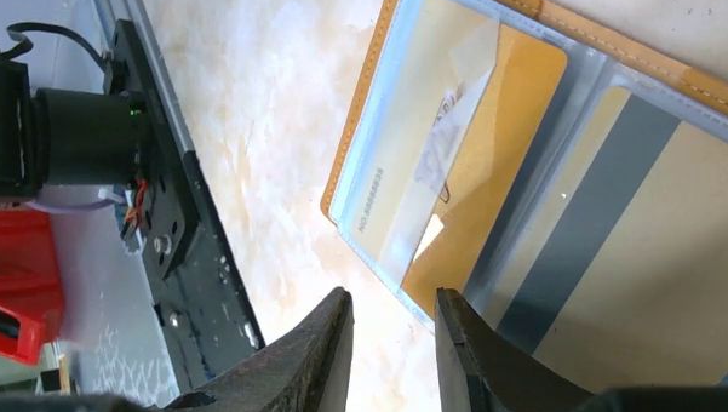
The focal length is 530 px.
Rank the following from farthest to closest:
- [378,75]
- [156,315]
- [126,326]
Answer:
[126,326]
[156,315]
[378,75]

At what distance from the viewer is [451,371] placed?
10.7 centimetres

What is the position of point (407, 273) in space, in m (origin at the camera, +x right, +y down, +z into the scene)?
(0.014, 0.022, 0.168)

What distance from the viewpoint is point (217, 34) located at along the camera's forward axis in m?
0.303

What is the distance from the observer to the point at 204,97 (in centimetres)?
32.2

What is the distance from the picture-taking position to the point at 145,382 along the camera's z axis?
1.379ft

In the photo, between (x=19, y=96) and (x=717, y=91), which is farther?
(x=19, y=96)

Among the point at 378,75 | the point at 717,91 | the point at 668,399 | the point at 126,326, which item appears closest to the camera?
the point at 668,399

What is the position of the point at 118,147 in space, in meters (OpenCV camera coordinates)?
(-0.159, -0.038, 0.356)

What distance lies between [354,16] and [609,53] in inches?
4.35

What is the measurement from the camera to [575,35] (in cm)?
12.5

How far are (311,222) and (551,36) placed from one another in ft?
0.445

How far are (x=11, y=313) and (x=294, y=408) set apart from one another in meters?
0.670

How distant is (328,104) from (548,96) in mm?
111

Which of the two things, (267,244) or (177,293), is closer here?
(267,244)

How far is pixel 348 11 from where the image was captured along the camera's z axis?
20.6cm

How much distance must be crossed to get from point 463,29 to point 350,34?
70 mm

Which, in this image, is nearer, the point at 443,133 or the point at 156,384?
the point at 443,133

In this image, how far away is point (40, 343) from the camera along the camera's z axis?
0.666 m

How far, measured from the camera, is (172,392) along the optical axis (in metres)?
0.372

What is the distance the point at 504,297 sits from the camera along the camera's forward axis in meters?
0.138

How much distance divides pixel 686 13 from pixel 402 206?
0.303 feet

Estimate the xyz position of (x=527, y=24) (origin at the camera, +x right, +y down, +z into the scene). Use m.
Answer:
(0.041, -0.046, 0.130)
